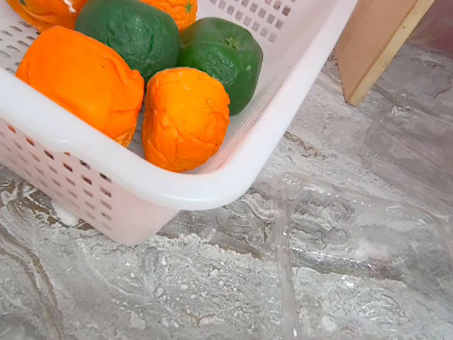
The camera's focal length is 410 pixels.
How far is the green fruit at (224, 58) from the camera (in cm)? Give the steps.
True span ≈ 6.6 cm
Edges: (189, 26), (256, 87)
Span in the image = √((256 − 189)² + (87 − 26)²) = 91 px
Depth = focal length × true span / span in the image = 410 × 6.6 / 91 = 29.7 cm
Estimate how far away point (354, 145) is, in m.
0.40
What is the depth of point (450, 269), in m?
0.34
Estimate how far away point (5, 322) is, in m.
0.20
